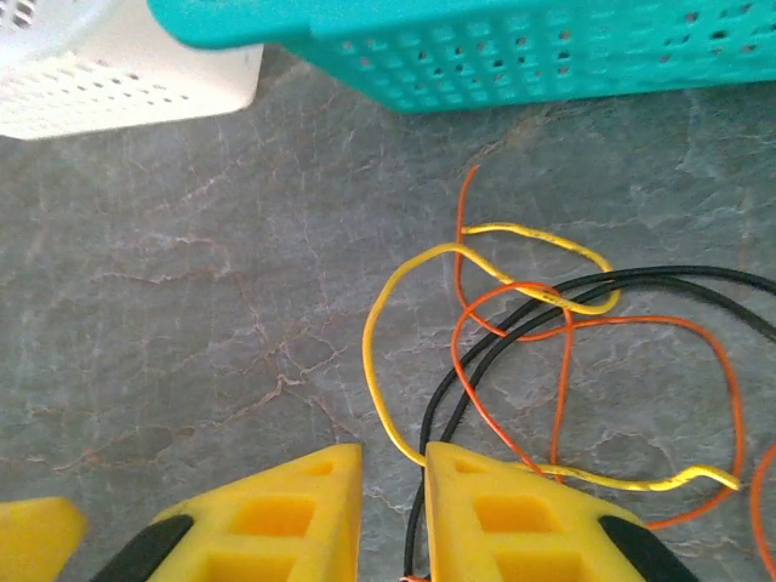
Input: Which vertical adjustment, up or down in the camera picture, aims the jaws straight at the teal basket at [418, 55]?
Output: Judging by the wrist camera, the tool tip reaches alignment with the teal basket at [418, 55] by moving up.
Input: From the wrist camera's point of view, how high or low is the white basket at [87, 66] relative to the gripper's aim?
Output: The vertical component of the white basket at [87, 66]'s offset from the gripper axis, in the wrist image, is 7.0 cm up.
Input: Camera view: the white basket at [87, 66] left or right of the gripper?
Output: From the hand's current position, the white basket at [87, 66] is to the left.
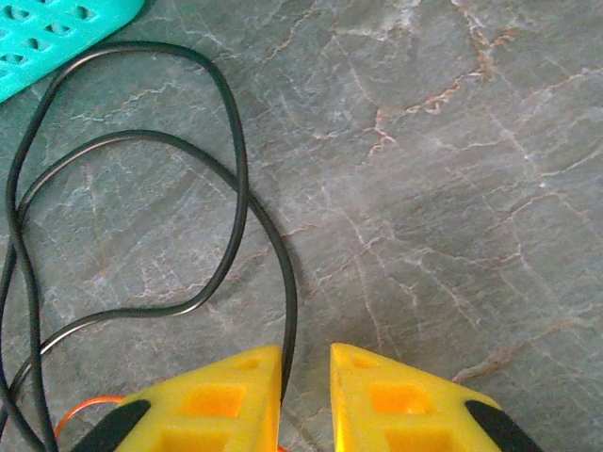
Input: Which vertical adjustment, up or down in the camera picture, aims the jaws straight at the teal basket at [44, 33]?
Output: Judging by the wrist camera, the tool tip reaches alignment with the teal basket at [44, 33] by moving up.
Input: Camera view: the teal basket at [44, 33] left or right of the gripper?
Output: From the hand's current position, the teal basket at [44, 33] is to the left.
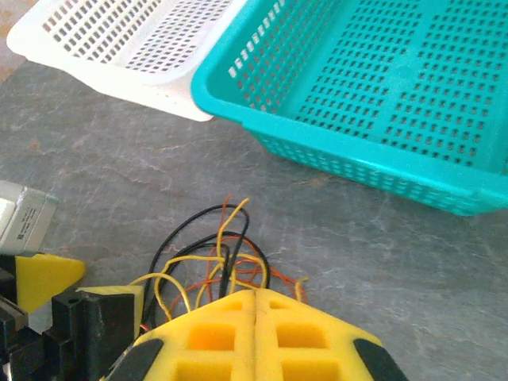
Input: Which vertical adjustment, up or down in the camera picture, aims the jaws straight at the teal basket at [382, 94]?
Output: Judging by the wrist camera, the tool tip reaches alignment with the teal basket at [382, 94] by moving up.
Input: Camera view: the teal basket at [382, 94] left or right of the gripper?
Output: From the hand's current position, the teal basket at [382, 94] is to the right.
